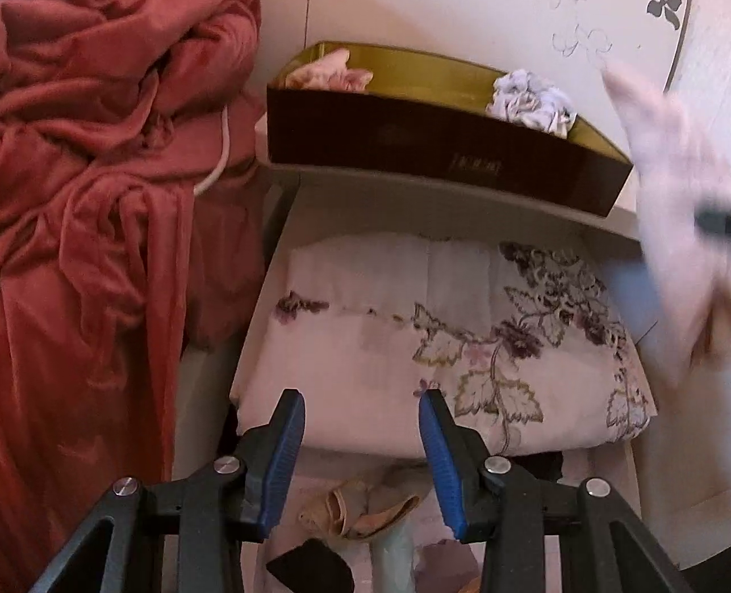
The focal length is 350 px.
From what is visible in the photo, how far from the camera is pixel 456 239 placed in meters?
0.443

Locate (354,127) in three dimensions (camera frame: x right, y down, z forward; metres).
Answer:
(-0.006, -0.104, 0.198)

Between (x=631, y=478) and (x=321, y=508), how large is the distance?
15.35 inches

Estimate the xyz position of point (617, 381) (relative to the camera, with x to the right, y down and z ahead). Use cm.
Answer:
(29.6, 9.8, 32.5)

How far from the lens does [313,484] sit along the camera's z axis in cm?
33.5

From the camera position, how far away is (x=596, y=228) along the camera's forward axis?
52.3cm

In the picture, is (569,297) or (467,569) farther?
(569,297)

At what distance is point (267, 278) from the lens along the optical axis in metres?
0.383

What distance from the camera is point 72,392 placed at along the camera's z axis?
0.150 meters

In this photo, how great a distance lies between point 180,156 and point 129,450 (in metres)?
0.238

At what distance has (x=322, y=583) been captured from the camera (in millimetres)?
234

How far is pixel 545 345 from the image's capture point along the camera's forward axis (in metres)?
0.348

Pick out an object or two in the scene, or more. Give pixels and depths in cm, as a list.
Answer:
- folded floral quilt (425,339): 32.1 cm

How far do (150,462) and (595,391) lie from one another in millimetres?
432

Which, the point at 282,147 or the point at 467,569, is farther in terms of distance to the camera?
the point at 467,569

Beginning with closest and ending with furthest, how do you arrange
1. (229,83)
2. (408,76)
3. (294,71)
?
(294,71) → (229,83) → (408,76)

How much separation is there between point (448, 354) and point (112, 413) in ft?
0.935

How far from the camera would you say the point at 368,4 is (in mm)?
336
